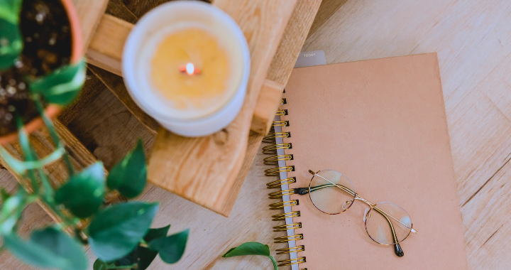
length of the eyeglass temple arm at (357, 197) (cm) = 15
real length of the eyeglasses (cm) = 14
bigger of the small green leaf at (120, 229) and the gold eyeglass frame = gold eyeglass frame
